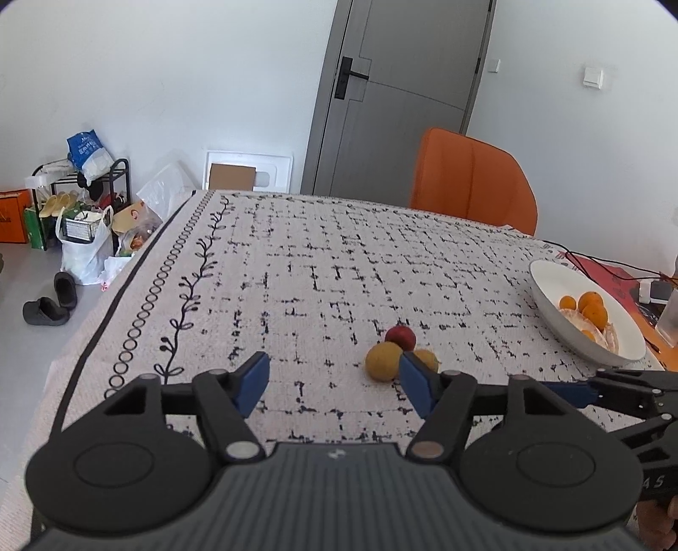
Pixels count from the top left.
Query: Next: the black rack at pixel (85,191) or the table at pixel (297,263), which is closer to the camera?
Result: The table
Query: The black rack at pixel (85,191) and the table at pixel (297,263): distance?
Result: 1.70 m
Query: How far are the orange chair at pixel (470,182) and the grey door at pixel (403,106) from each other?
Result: 0.94 m
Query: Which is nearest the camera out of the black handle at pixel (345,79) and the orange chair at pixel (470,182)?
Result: The orange chair
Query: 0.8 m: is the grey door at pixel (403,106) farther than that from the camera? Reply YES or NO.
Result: YES
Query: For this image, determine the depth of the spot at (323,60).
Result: 1.30 m
